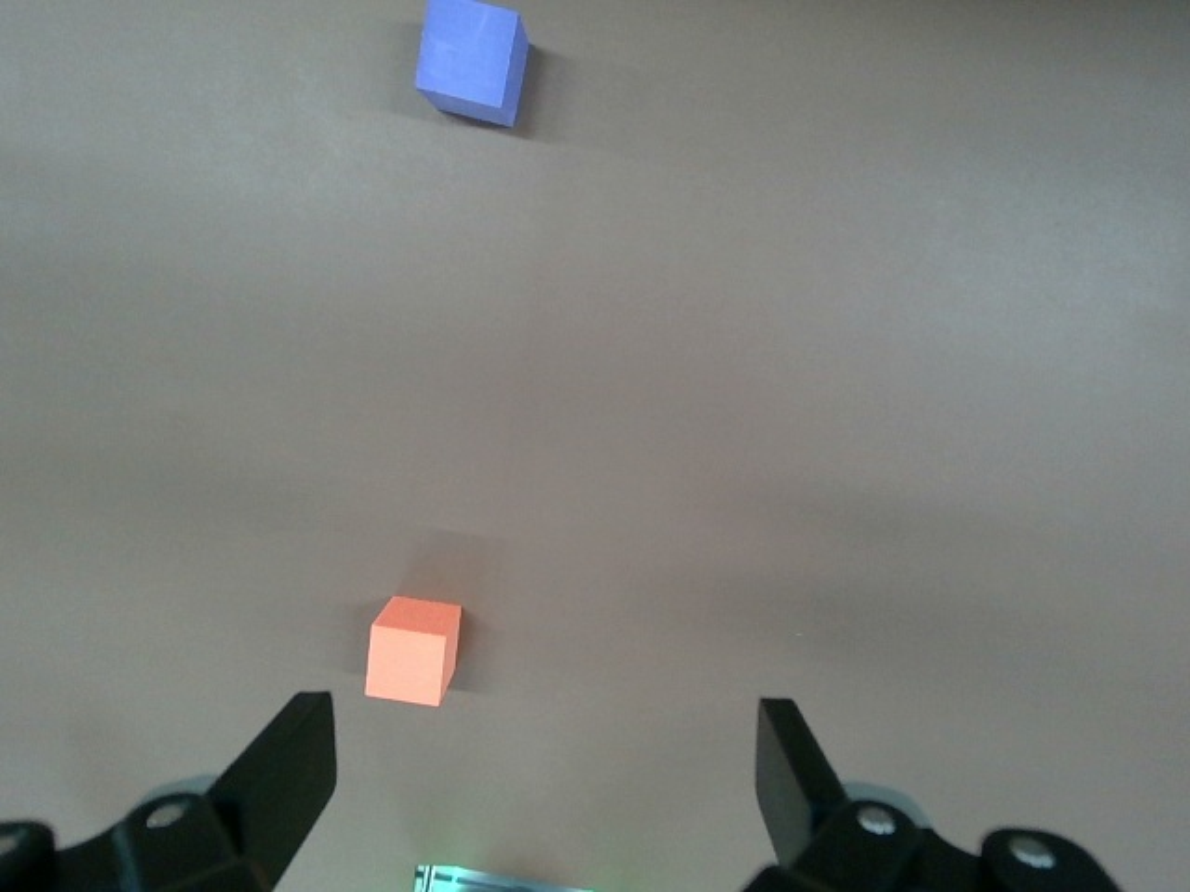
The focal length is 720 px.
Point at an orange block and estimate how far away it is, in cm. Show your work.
Location: (415, 632)
Edge pixels: (405, 701), (419, 600)
Size in the image = √((419 - 405)² + (701 - 600)²) = 102 px
Actual size ≈ 8.2 cm
Distance from the camera = focal length × actual size / size in the image = 720 × 8.2 / 102 = 57.9 cm
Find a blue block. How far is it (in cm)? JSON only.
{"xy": [473, 56], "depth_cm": 47.2}
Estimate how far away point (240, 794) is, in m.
0.11
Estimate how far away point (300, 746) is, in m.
0.13
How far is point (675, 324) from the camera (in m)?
0.57
